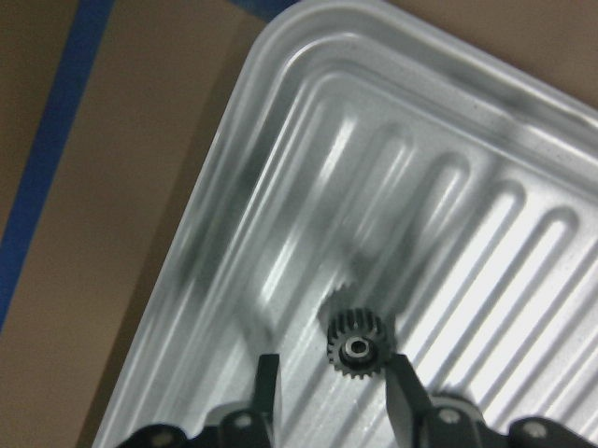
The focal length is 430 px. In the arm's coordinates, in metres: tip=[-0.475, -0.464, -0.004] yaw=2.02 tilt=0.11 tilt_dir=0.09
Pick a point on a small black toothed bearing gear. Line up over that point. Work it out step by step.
Small black toothed bearing gear: pixel (358, 340)
Going straight down, the gripper lands at: (332, 380)
Error right in the image ≈ 0.009 m
Error up in the image ≈ 0.020 m
Image right, in the arm's axes = (cos(yaw), sin(yaw)) = (cos(2.02), sin(2.02)) = (-0.434, 0.901)
Image up, in the arm's axes = (-sin(yaw), cos(yaw)) = (-0.901, -0.434)
Move = error right × image right + error up × image up = 0.009 × (-0.434, 0.901) + 0.020 × (-0.901, -0.434) = (-0.022, -0.001) m
Target = tip + move = (-0.475, -0.464) + (-0.022, -0.001) = (-0.497, -0.465) m
Distance to move = √((-0.022)² + (-0.001)²) = 0.022 m
Already lined up (within 0.02 m)? 0.022 ≥ 0.02, so no
